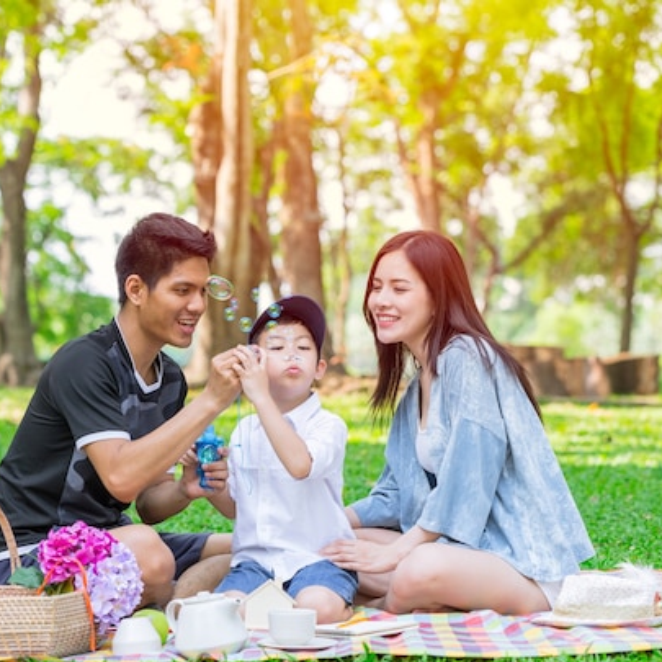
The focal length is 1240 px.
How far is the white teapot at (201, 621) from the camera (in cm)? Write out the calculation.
Endpoints: (170, 625), (245, 625)
True size ≈ 21.9 cm
Apparent size = 245 - 170 = 75 px
Distance from the camera = focal length × true size / apparent size = 1240 × 21.9 / 75 = 362.1 cm
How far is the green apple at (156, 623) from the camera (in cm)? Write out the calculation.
Endpoints: (136, 611), (168, 639)
True size ≈ 12.8 cm
Apparent size = √((168 - 136)² + (639 - 611)²) = 43 px
Distance from the camera = focal length × true size / apparent size = 1240 × 12.8 / 43 = 369.1 cm
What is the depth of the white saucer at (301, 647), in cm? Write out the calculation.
Endpoints: (258, 643), (334, 645)
True size ≈ 22.7 cm
Apparent size = √((334 - 258)² + (645 - 643)²) = 76 px
Distance from the camera = focal length × true size / apparent size = 1240 × 22.7 / 76 = 370.4 cm
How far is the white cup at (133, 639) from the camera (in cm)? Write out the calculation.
Endpoints: (111, 644), (162, 644)
True size ≈ 15.2 cm
Apparent size = 162 - 111 = 51 px
Distance from the camera = focal length × true size / apparent size = 1240 × 15.2 / 51 = 369.6 cm
